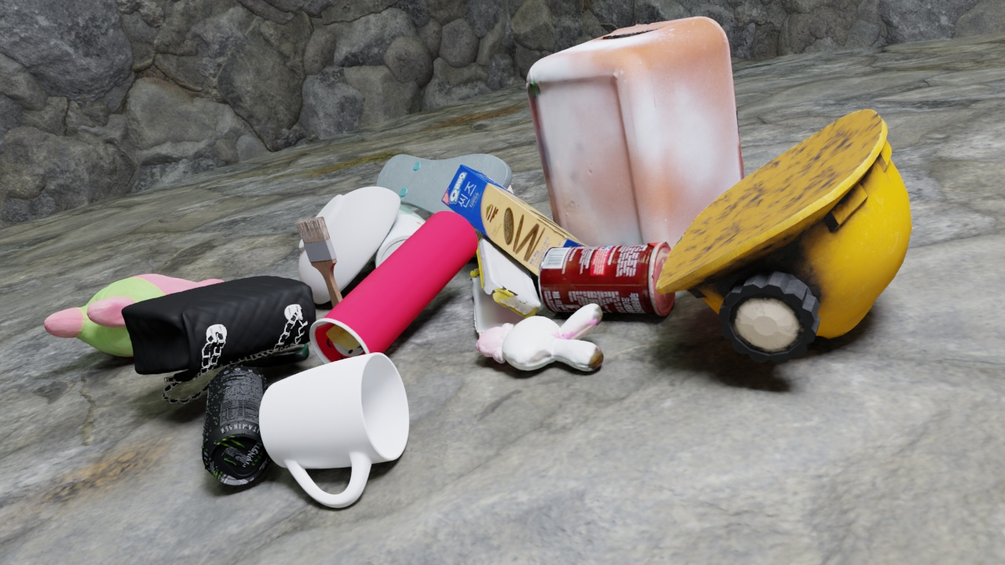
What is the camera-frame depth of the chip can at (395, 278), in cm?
76.1
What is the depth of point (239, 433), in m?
0.57
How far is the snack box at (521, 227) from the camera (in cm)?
85.0
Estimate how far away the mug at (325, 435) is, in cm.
53.9
